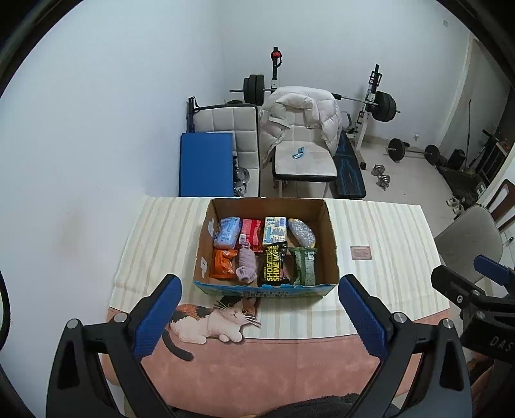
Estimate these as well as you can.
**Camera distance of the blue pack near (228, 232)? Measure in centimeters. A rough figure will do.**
Approx. 57 centimeters.

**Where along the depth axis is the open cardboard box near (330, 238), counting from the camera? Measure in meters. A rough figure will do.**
Approx. 0.50 meters.

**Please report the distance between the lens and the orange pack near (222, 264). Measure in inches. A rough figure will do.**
Approx. 20 inches.

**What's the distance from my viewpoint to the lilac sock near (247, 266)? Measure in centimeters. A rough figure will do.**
Approx. 51 centimeters.

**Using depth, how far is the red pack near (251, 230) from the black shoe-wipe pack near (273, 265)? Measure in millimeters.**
Approx. 129 millimeters.

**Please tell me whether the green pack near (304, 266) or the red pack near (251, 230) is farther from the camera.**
The red pack.

